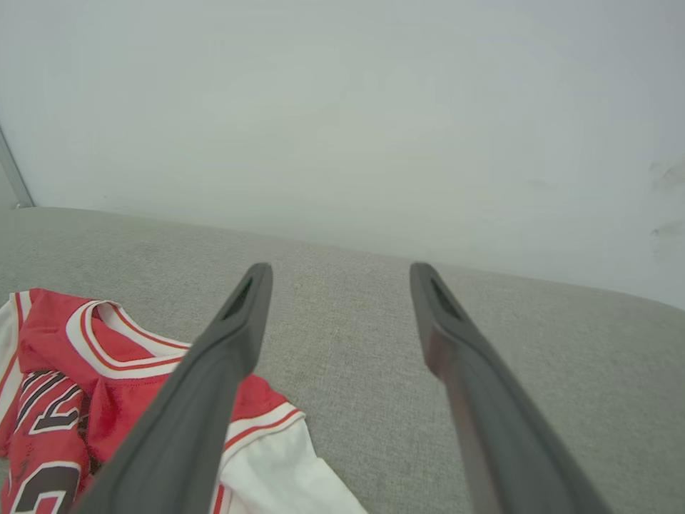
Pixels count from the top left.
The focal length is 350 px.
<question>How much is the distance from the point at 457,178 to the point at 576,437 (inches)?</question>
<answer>16.7</answer>
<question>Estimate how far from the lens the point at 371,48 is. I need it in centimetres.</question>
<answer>52.3</answer>
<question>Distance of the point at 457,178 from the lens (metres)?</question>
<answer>0.581</answer>
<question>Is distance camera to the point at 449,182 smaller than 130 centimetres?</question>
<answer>Yes</answer>
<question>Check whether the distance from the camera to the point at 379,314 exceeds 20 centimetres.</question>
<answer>Yes</answer>
